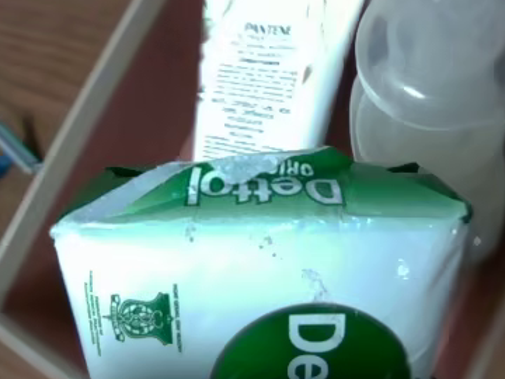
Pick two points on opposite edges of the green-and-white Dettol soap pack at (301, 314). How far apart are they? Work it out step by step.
Actual span: about 5.1 cm
Endpoints: (73, 314), (445, 314)
Span in the image = 445 - 73 = 372 px
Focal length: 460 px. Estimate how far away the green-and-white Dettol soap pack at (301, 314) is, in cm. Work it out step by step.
Depth = focal length * actual span / span in the image = 460 * 5.1 / 372 = 6.3 cm
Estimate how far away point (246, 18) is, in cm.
18.6
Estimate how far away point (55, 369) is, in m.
0.18
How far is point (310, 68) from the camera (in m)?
0.17
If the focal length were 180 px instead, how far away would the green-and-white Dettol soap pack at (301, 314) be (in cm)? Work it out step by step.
Depth = focal length * actual span / span in the image = 180 * 5.1 / 372 = 2.5 cm
